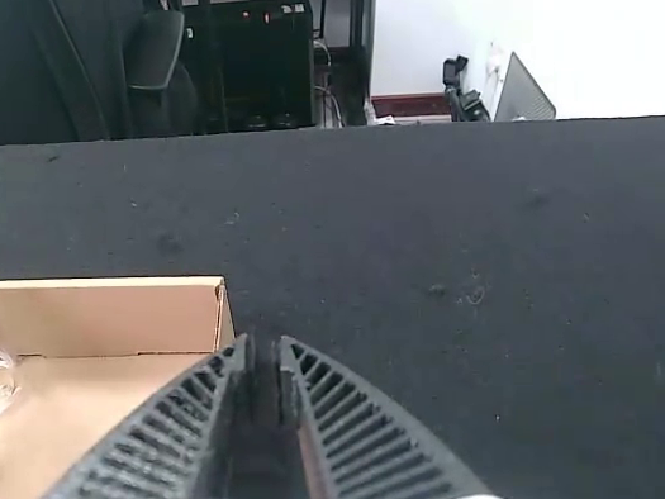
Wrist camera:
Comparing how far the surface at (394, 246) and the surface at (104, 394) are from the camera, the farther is the surface at (394, 246).
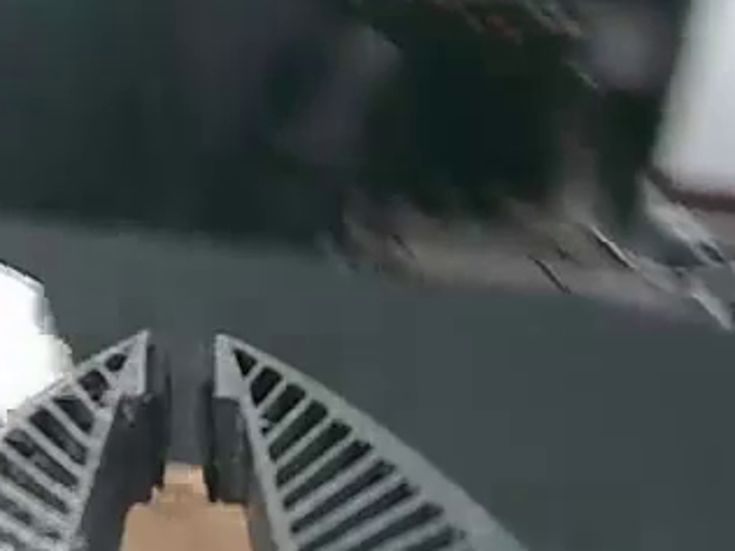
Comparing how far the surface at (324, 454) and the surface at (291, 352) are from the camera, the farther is the surface at (291, 352).
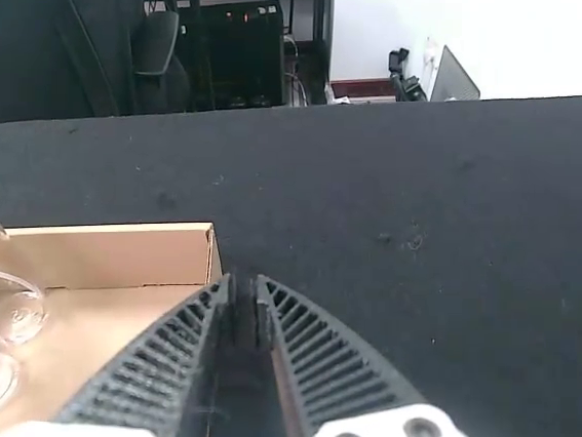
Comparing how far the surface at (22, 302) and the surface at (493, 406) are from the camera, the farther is the surface at (22, 302).
